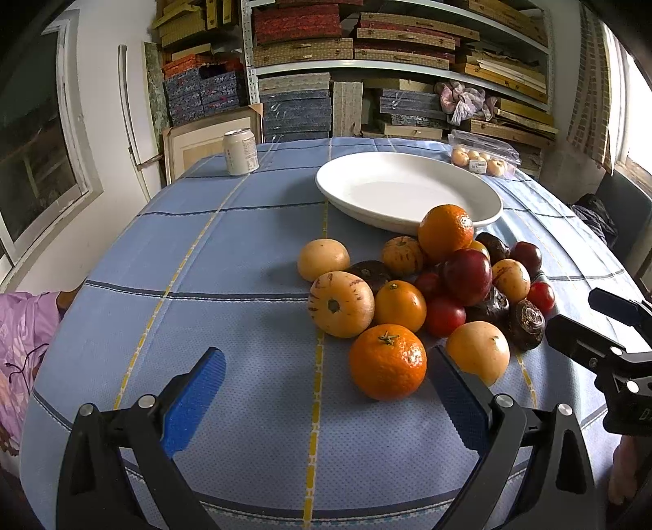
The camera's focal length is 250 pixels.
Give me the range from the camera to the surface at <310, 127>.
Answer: 123.0 centimeters
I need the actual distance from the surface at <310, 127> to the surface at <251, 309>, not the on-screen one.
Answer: 135.1 centimeters
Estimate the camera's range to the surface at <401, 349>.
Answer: 12.6 centimeters
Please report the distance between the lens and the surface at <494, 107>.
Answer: 93.7 centimeters
